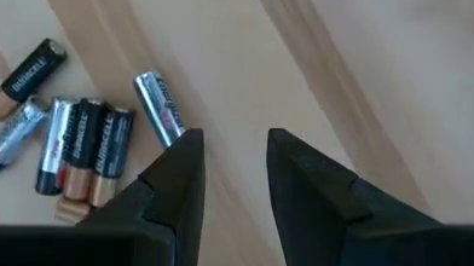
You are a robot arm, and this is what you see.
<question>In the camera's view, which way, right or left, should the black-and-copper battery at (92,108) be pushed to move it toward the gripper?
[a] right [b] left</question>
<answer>[a] right</answer>
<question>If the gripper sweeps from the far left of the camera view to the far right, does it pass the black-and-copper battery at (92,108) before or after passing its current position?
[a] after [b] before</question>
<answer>[b] before</answer>
